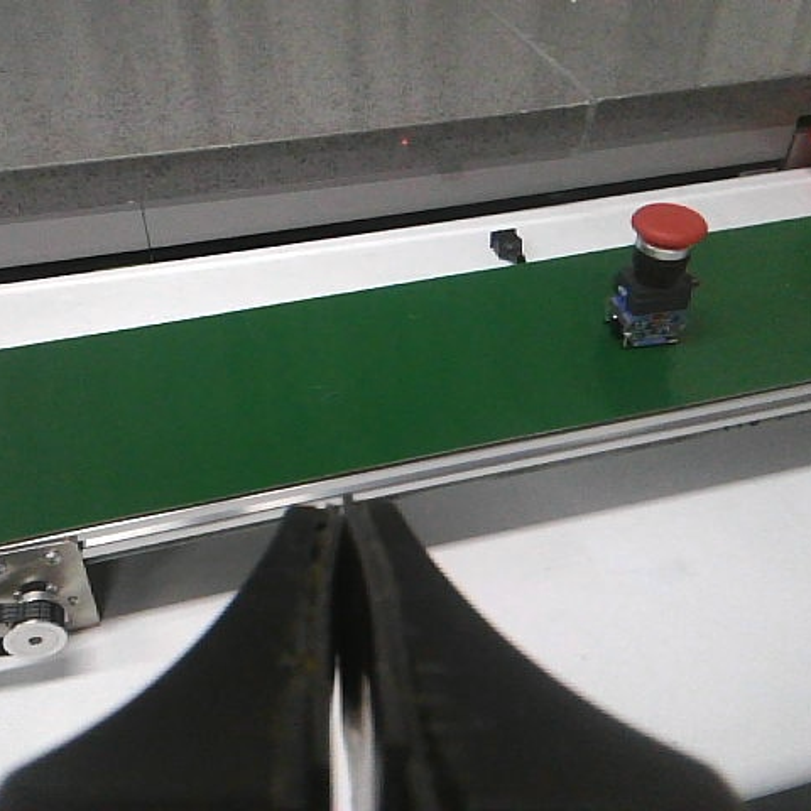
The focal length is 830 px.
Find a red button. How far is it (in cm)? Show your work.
Position in the image: (669, 227)
Opposite edges: (634, 226), (707, 226)
Size in the image = 707 − 634 = 73 px
Actual size ≈ 3.7 cm
Distance = focal length × actual size / size in the image = 830 × 3.7 / 73 = 42.1 cm
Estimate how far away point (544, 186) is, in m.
0.726
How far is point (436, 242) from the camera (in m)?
0.691
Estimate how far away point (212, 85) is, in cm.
71.2
